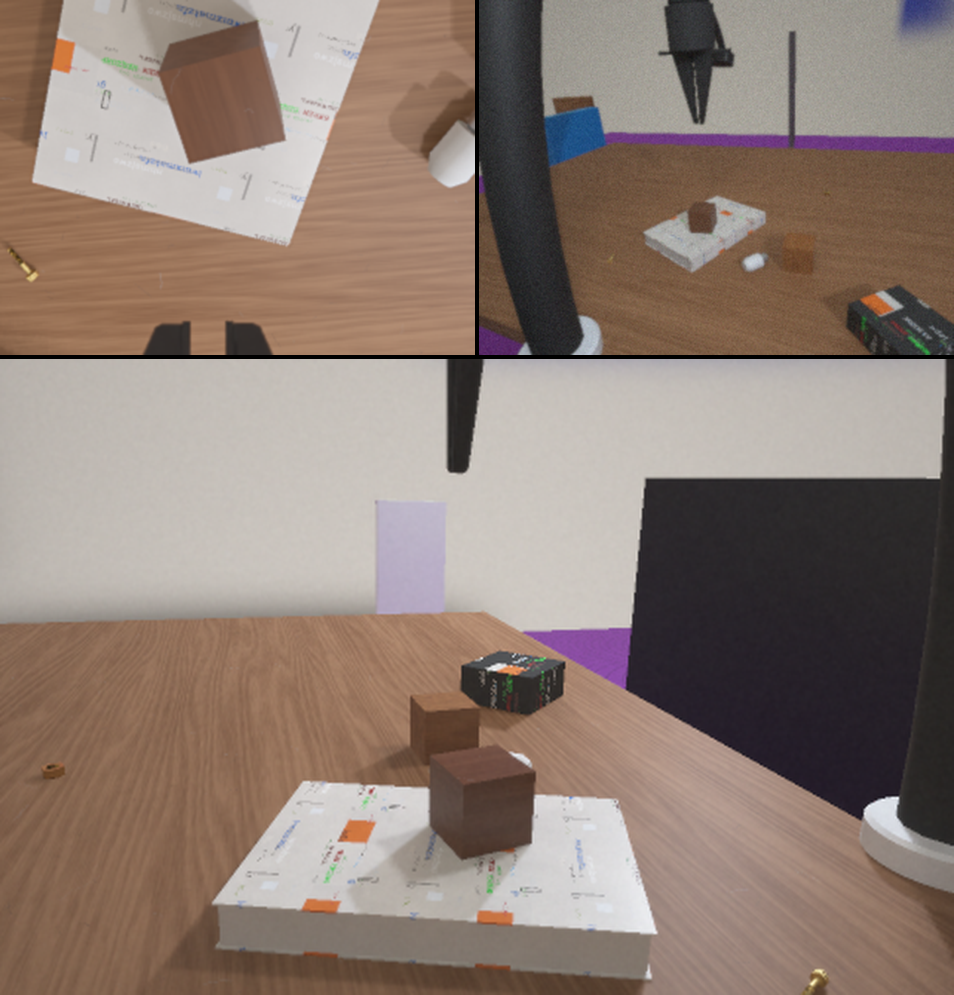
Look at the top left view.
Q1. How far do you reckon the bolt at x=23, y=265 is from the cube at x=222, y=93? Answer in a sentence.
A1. The bolt at x=23, y=265 and the cube at x=222, y=93 sit about 0.185 m from each other.

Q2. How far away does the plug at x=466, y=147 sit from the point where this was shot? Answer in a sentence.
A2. The plug at x=466, y=147 appears at a camera distance of 0.310 m.

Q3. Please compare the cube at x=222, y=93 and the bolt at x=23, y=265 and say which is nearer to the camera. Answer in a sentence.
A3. For the cube at x=222, y=93 versus the bolt at x=23, y=265, closer to the camera is the cube.

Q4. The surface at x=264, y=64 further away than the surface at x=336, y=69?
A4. No.

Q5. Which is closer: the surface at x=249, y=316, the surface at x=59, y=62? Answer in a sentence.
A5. Of the surface at x=249, y=316 and the surface at x=59, y=62, the lower depth value goes to the surface at x=59, y=62.

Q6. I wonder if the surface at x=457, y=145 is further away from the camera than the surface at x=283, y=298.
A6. No.

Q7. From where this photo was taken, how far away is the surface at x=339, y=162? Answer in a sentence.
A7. The surface at x=339, y=162 lies at roughly 0.337 m from the camera.

